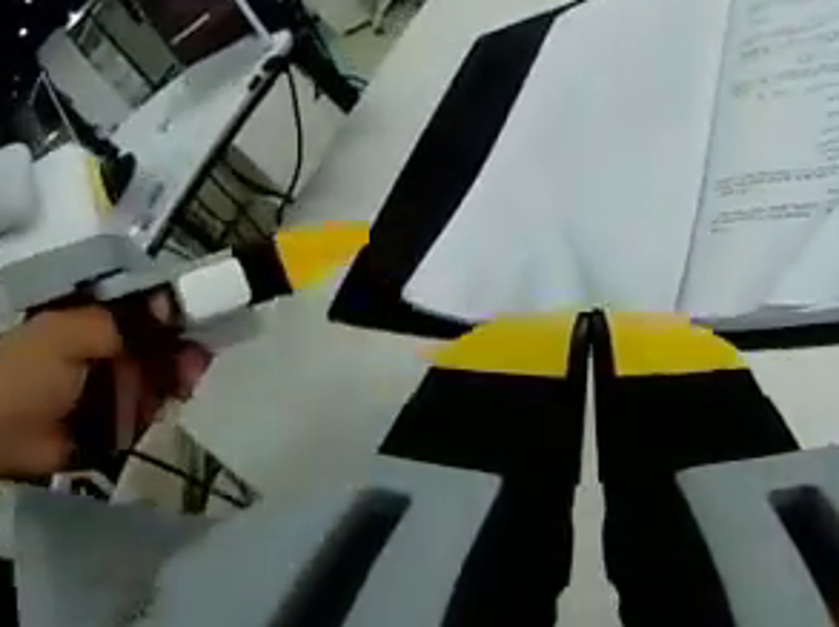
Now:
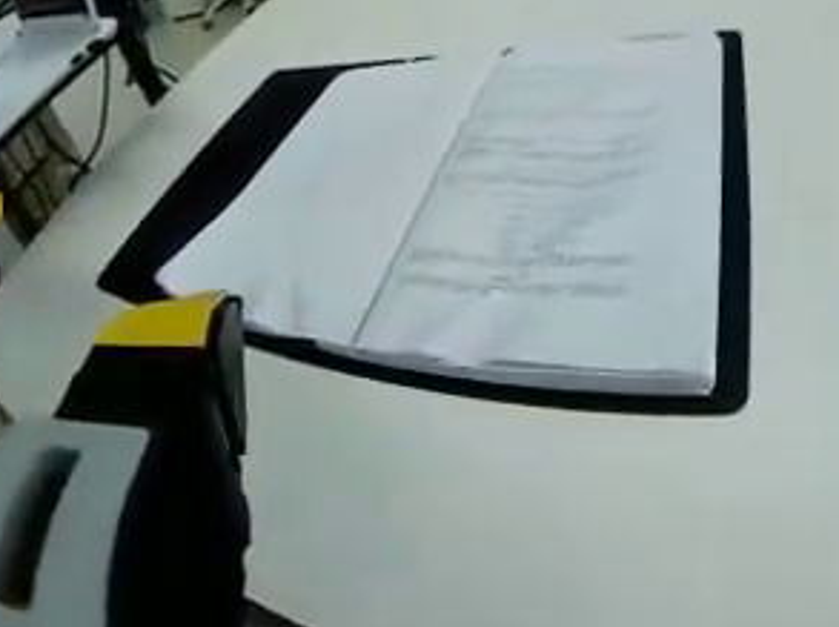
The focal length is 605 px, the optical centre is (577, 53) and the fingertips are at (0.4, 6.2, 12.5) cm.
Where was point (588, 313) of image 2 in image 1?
out of view
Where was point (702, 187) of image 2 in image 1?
out of view
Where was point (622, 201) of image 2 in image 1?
out of view
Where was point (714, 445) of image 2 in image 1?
out of view
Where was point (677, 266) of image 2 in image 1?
out of view
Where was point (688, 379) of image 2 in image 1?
out of view
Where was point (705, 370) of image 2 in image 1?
out of view
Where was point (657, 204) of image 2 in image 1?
out of view
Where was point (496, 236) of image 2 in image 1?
[818, 140]
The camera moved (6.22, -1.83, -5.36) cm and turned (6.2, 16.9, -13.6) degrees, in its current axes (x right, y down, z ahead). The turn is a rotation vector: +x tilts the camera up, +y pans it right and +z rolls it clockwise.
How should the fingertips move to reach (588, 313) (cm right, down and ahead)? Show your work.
Match in image 1: out of view, so can't triangulate
Depth by eye ~ 26.9 cm
Right of the camera ~ 0.5 cm
Down from the camera ~ 12.3 cm
Offset = (right, down, depth) - fingertips = (0.5, 12.3, 26.9) - (0.4, 6.2, 12.5) = (0.1, 6.1, 14.4) cm
Between the fingers? no
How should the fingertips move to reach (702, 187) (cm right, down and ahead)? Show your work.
Match in image 1: out of view, so can't triangulate
Depth by eye ~ 33.0 cm
Right of the camera ~ 7.1 cm
Down from the camera ~ 7.5 cm
Offset = (right, down, depth) - fingertips = (7.1, 7.5, 33.0) - (0.4, 6.2, 12.5) = (6.7, 1.3, 20.5) cm
Between the fingers? no
